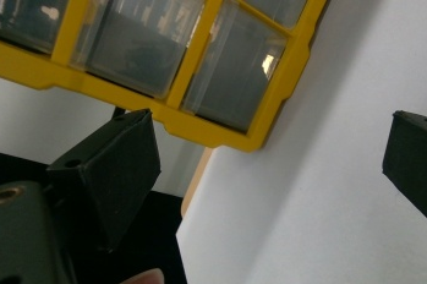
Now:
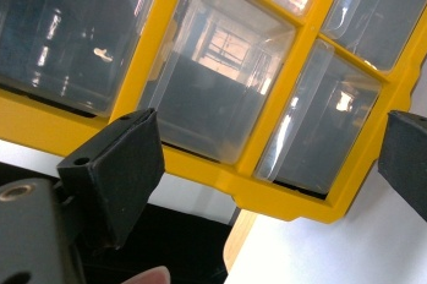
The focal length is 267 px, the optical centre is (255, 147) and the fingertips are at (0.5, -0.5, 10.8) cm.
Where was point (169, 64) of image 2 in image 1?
[99, 11]
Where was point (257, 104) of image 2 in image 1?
[179, 49]
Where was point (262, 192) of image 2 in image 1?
[188, 122]
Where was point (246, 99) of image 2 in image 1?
[169, 44]
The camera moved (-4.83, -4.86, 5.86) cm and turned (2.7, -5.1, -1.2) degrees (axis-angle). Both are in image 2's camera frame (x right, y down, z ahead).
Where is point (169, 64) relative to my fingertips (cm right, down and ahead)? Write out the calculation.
Match in image 1: (99, 11)
Lens distortion: small
Corrected for the turn = (99, 11) rotated by (-2.7, 5.1, 1.2) degrees = (135, 29)
Shift in y = 29 − 64 = -35 px
Pixels from centre = 29 − 147 = -118 px
Depth = (focal length × move down − pixels from centre × move ahead) / shift = (267 × (-4.86) − (-118) × 5.86) / (-35) = (-1297.62 − (-691.48)) / (-35) = -606.14 / (-35) = 17.3 cm
Right of the camera = (x − centre x) × depth / focal length = (169 − 255) × 17.3 / 267 = -5.6 cm
Down from the camera = (y − centre y) × depth / focal length = (64 − 147) × 17.3 / 267 = -5.4 cm
From the fingertips = (right, down, depth) − fingertips = (-5.6, -5.4, 17.3) − (0.5, -0.5, 10.8) = (-6.1, -4.9, 6.5) cm
Between the fingers? no
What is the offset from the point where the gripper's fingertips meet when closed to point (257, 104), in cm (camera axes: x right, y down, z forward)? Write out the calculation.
Match in image 1: (179, 49)
Lens distortion: small
Corrected for the turn = (179, 49) rotated by (-2.7, 5.1, 1.2) degrees = (207, 64)
Shift in x = 207 − 257 = -50 px
Pixels from centre = 207 − 255 = -48 px
Depth = (focal length × move right − pixels from centre × move ahead) / shift = (267 × (-4.83) − (-48) × 5.86) / (-50) = (-1289.61 − (-281.28)) / (-50) = -1008.33 / (-50) = 20.2 cm
Right of the camera = (x − centre x) × depth / focal length = (257 − 255) × 20.2 / 267 = 0.2 cm
Down from the camera = (y − centre y) × depth / focal length = (104 − 147) × 20.2 / 267 = -3.3 cm
From the fingertips = (right, down, depth) − fingertips = (0.2, -3.3, 20.2) − (0.5, -0.5, 10.8) = (-0.3, -2.8, 9.4) cm
Between the fingers? no
